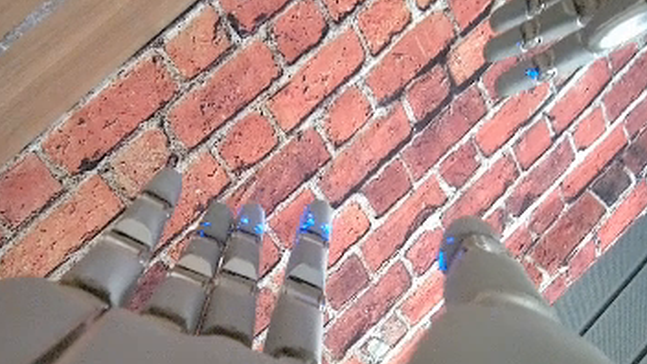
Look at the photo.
The depth of the surface at (162, 54) is 55.1 centimeters.
The camera sees the surface at (90, 241) at a depth of 51.5 centimeters.
Out of the surface at (135, 34) and the surface at (475, 175), the one further from the camera is the surface at (475, 175).
In camera coordinates, the surface at (445, 10) has a depth of 74.8 centimeters.
The segment joining the surface at (383, 263) and the surface at (390, 241) has a length of 3.7 centimeters.
The surface at (383, 263) lies at roughly 72.1 centimeters from the camera.
